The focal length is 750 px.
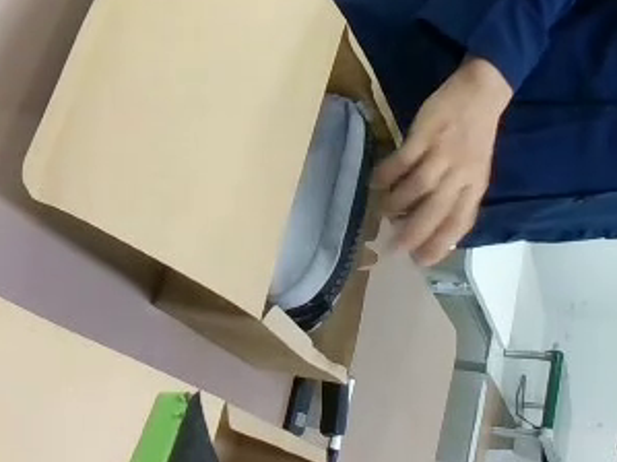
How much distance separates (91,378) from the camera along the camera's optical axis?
36.4cm

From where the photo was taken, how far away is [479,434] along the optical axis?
215.9cm

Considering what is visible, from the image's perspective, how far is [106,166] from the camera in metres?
0.39

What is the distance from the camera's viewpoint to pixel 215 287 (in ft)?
1.46

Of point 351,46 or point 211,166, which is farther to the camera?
point 351,46

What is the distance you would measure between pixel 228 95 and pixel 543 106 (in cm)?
39.8

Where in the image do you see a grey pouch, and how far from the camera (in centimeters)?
(327, 207), 57.8 centimeters

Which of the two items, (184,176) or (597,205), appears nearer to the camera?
(184,176)

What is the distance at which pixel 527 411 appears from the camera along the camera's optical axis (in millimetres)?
2443

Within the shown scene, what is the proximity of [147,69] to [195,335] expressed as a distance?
0.23 metres

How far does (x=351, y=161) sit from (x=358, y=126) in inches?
1.29

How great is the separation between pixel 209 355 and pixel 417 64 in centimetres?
36.5

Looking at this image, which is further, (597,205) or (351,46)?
(597,205)

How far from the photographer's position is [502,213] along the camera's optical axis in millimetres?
803

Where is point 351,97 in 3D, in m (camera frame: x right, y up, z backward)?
(0.036, 0.114, -0.632)

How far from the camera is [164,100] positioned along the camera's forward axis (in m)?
0.41

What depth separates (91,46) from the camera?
14.77 inches

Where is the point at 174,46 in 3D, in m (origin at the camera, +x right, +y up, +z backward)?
(-0.079, 0.105, -0.418)
